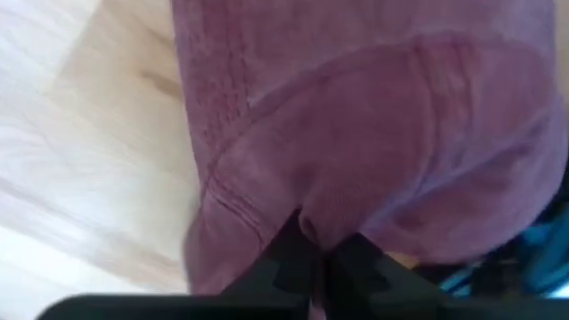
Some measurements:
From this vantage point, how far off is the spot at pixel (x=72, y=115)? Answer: Depth: 153 millimeters.
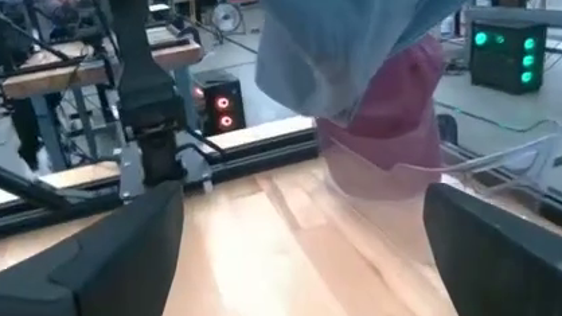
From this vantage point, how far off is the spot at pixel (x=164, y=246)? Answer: Depth: 91 millimeters.
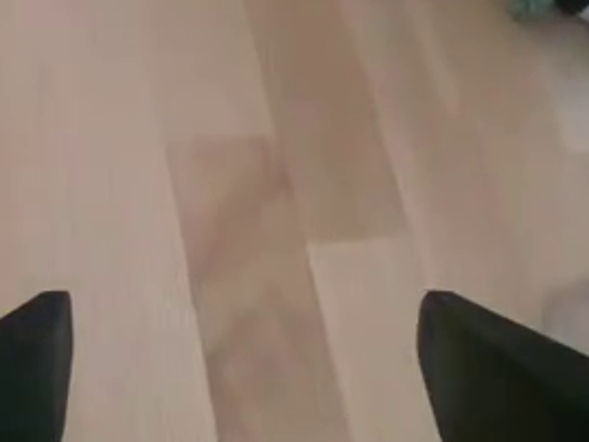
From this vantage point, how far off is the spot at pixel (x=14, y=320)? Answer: Depth: 88 millimeters.
